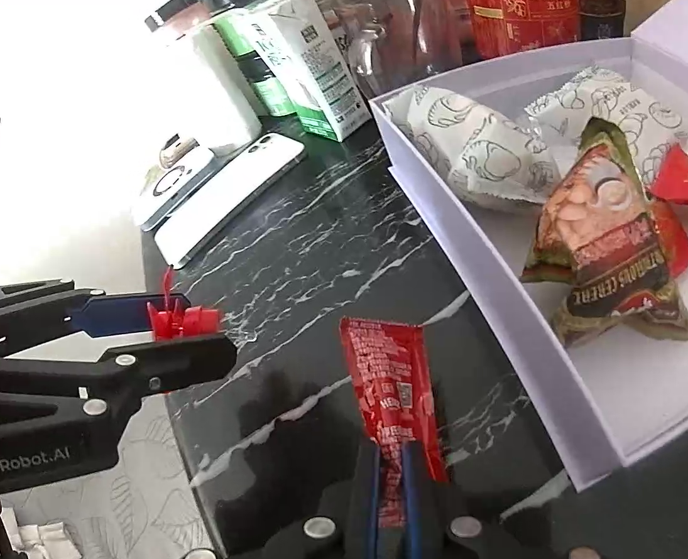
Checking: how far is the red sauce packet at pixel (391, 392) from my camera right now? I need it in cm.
12.3 centimeters from the camera.

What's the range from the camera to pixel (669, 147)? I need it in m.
Close to 0.152 meters.

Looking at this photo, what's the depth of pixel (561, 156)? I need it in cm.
Pixel (561, 156) sits about 20.8 centimeters away.

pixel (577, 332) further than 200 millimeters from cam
no

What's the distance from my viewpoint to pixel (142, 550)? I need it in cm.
About 44.6 centimeters from the camera.

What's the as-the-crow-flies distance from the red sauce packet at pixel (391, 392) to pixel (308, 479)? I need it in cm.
Around 7.4 centimeters.

